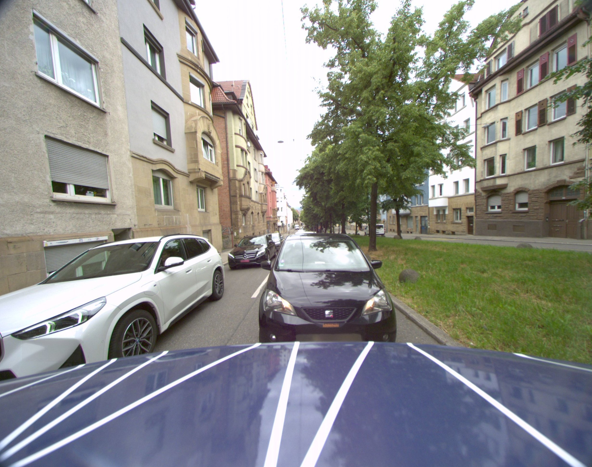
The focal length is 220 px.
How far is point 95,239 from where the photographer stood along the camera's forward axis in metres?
6.95

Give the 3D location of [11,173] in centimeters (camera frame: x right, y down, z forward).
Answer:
(-657, -139, 508)

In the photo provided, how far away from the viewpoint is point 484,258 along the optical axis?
25.7 feet

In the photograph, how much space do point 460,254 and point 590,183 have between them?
15.1 feet

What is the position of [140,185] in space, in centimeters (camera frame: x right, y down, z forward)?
(-648, -199, 914)

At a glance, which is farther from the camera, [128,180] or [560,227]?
[560,227]

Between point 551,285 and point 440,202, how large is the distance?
27.0 meters

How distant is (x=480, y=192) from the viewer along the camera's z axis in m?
22.5

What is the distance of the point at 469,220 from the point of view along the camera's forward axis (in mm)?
24432

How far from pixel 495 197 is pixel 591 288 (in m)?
22.4

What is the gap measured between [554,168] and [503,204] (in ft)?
15.3

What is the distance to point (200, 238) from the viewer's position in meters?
14.0

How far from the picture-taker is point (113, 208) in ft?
25.3

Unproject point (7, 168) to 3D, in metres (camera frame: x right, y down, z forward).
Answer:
(-6.57, -1.48, 5.00)

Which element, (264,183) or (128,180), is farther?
(264,183)

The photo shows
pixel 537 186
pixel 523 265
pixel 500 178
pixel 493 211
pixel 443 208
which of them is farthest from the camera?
pixel 443 208

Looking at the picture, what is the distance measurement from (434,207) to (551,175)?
14.3 m

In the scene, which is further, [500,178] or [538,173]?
[500,178]

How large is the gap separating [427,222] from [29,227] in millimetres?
37870

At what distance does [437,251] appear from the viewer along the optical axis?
10.6 meters

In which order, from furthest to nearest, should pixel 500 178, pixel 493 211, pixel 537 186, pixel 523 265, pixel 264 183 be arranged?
pixel 264 183
pixel 493 211
pixel 500 178
pixel 537 186
pixel 523 265

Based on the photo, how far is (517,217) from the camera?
18613 mm

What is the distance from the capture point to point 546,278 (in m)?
4.80
